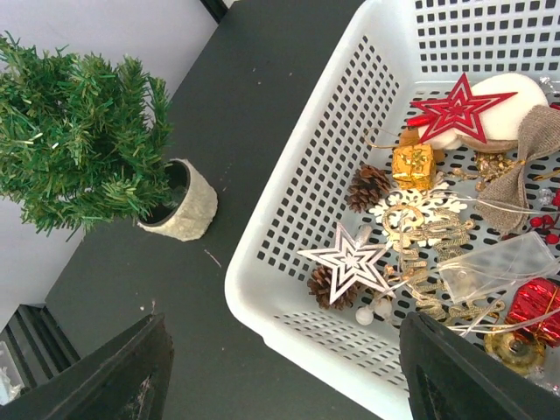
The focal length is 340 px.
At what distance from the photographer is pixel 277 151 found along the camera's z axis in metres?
0.464

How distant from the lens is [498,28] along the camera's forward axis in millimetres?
304

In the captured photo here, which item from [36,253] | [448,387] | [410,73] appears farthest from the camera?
[36,253]

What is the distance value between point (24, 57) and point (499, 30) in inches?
16.79

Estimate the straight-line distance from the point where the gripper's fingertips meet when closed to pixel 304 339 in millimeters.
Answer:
148

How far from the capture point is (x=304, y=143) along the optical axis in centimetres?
31.2

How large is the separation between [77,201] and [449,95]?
1.240 feet

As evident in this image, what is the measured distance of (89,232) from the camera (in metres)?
0.628

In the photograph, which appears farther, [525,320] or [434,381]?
[525,320]

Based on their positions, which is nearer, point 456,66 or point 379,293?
point 379,293

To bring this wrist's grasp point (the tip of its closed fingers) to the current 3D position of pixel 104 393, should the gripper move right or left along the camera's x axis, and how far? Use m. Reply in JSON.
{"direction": "left", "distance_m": 0.034}

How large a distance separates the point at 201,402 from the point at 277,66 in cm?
47.8

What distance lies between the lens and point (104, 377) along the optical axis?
0.062m

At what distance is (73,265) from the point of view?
2.005ft

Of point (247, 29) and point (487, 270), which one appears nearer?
point (487, 270)

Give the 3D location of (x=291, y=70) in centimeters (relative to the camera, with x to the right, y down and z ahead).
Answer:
(2.3, -21.5, 52.2)

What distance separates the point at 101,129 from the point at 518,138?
0.365 meters

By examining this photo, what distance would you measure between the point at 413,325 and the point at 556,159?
29.1 cm

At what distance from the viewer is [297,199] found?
0.316 m

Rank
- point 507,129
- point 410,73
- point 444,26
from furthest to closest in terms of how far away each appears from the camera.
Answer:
1. point 410,73
2. point 444,26
3. point 507,129

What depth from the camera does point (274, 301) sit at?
0.943 ft

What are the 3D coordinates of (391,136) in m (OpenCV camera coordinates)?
(0.127, -0.082, 0.376)

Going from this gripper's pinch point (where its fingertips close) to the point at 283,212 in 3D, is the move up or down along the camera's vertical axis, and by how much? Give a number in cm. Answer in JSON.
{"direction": "up", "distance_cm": 3.2}

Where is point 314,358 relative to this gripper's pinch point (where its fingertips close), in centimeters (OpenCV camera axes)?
(2.2, 6.2, 12.4)

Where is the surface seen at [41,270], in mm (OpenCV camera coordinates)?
(-453, 115, 654)

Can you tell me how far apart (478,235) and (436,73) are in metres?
0.188

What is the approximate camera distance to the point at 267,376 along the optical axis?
0.341 m
